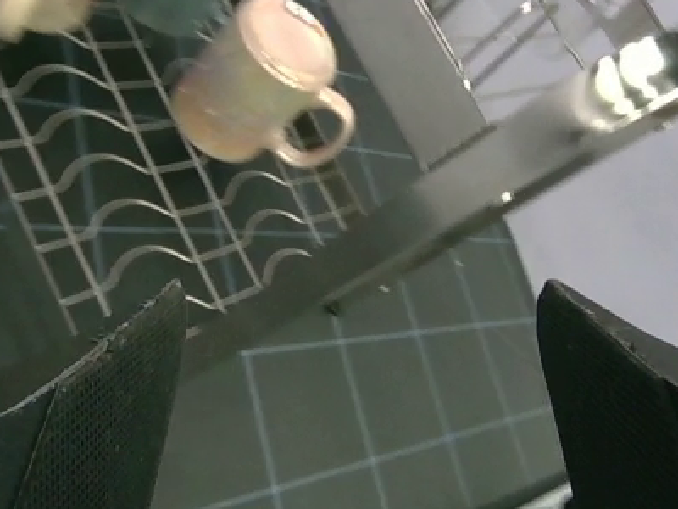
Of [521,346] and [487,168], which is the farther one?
[521,346]

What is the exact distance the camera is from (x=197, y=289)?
49.6cm

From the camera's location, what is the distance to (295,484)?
532mm

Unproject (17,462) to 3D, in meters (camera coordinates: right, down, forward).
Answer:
(-0.038, 0.025, 0.082)

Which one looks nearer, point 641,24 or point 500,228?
point 641,24

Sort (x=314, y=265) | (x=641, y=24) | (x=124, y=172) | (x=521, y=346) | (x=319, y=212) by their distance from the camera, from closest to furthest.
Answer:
(x=314, y=265)
(x=641, y=24)
(x=124, y=172)
(x=319, y=212)
(x=521, y=346)

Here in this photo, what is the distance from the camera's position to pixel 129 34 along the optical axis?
563mm

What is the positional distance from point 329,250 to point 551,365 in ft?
0.410

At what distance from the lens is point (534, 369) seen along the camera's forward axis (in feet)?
2.597

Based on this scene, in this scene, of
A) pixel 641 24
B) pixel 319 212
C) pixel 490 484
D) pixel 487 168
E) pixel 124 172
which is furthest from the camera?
pixel 490 484

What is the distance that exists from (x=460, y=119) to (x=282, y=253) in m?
0.370

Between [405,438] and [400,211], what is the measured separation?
438mm

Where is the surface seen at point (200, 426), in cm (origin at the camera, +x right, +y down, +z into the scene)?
(-10.1, 12.7, 50.3)

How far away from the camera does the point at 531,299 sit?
0.849m

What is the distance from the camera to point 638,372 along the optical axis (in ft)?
0.317

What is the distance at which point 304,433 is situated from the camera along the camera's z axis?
55.7cm

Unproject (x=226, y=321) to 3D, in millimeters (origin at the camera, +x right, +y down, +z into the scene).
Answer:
(-51, 30, 310)

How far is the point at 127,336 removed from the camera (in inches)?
4.70

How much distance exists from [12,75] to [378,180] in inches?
15.26

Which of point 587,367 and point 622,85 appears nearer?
point 587,367

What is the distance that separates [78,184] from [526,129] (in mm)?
385

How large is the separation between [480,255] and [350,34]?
2.062ft

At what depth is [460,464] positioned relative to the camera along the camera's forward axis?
652 mm
